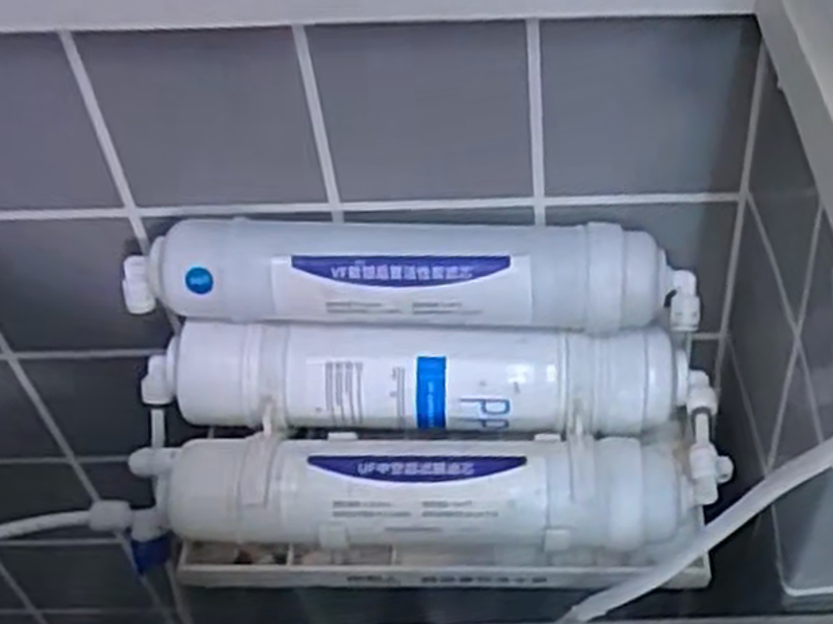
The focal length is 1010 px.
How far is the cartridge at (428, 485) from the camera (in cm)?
47.0
